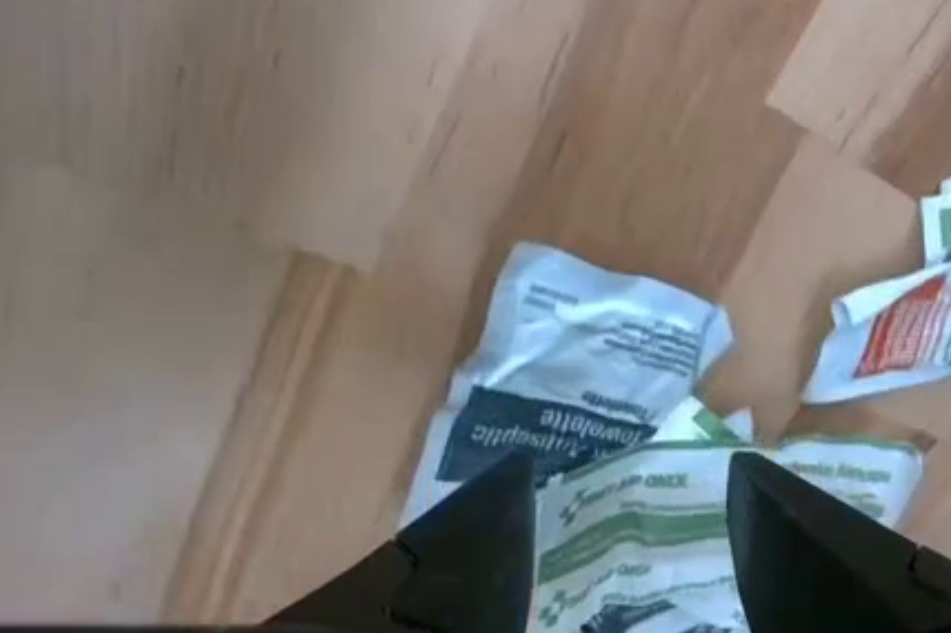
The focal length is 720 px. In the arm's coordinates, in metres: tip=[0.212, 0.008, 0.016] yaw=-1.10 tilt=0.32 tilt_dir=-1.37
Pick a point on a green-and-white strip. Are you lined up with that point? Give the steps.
Green-and-white strip: at (641, 500)
Spot straight below the gripper: (601, 443)
Offset right in the picture ≈ 0.007 m
Offset up in the picture ≈ -0.013 m
Picture right, in the arm's axes = (cos(yaw), sin(yaw)) = (cos(-1.10), sin(-1.10)) = (0.454, -0.891)
Picture up, in the arm's axes = (-sin(yaw), cos(yaw)) = (0.891, 0.454)
Move = offset right × picture right + offset up × picture up = 0.007 × (0.454, -0.891) + (-0.013) × (0.891, 0.454) = (-0.008, -0.012) m
Goal = tip + move = (0.212, 0.008) + (-0.008, -0.012) = (0.204, -0.004) m
Distance to move = √((-0.008)² + (-0.012)²) = 0.014 m
Lined up (within 0.02 m)? 0.014 < 0.02, so yes
